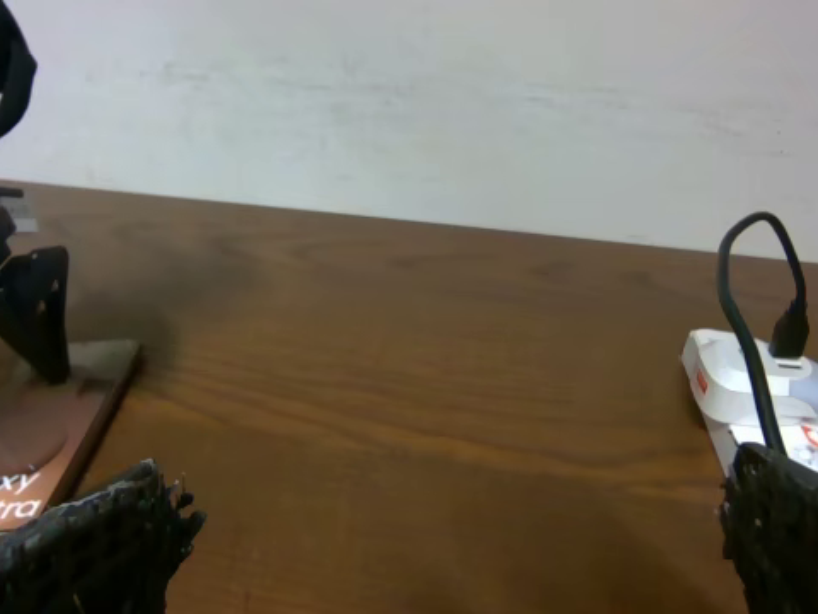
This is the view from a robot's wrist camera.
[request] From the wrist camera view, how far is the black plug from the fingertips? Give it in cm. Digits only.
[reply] 31.6
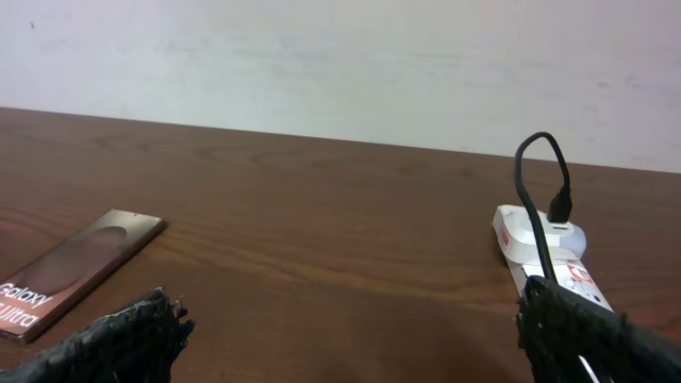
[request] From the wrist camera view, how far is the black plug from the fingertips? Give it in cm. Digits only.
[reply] 31.7
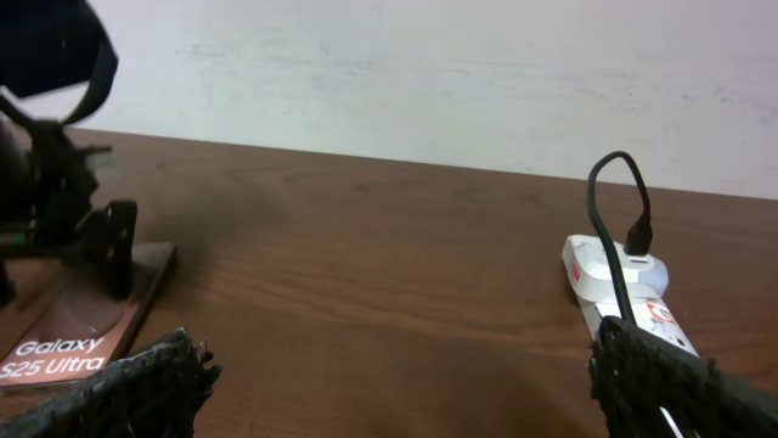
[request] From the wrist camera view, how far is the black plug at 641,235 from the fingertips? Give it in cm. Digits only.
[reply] 31.6
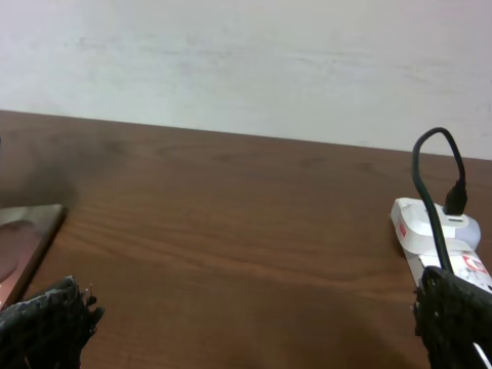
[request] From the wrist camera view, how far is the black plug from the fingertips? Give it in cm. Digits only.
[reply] 31.7
